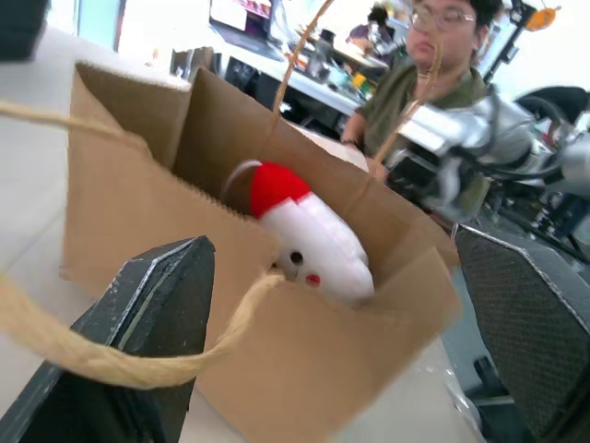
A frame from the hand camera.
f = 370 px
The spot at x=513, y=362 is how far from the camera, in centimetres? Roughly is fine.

7 cm

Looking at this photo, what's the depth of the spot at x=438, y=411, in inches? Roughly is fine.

12 in

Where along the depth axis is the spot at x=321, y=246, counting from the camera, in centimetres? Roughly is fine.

23 cm

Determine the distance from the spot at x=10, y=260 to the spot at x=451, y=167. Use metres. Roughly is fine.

0.35 m

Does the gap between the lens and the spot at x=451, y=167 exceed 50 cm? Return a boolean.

False

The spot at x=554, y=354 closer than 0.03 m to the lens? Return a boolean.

False

